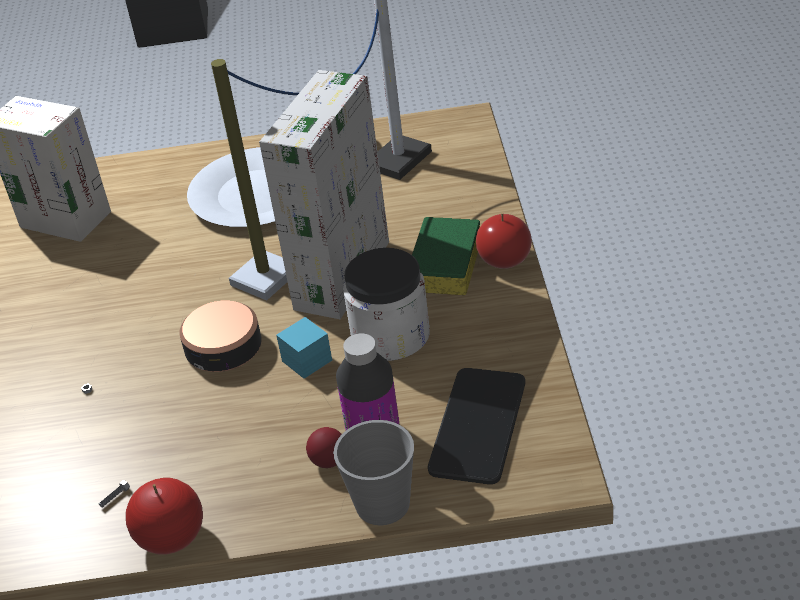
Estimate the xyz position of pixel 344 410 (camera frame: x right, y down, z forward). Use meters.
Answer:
(-0.054, 0.107, 1.210)

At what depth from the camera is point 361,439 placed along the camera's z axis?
116.7cm

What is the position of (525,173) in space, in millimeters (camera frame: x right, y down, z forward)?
(282, -284, 2814)

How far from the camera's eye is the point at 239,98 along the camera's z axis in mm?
3186

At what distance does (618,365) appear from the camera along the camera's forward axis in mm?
2321

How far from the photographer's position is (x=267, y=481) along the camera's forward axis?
1.22m

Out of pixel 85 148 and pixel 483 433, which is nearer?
pixel 483 433

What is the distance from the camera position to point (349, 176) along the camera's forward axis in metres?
1.34

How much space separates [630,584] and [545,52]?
1657 mm

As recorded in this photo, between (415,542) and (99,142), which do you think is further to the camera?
(99,142)

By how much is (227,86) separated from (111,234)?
13.93 inches

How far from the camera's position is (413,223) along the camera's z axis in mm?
1513

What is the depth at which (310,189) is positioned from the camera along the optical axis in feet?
4.20

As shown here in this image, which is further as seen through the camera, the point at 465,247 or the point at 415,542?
the point at 465,247

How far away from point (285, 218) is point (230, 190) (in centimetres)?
29.7

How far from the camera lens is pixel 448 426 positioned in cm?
124.0

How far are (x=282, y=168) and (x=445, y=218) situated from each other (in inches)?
10.10

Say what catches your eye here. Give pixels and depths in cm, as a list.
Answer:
- phone [477, 426]: 123.6 cm
- can [220, 336]: 133.6 cm
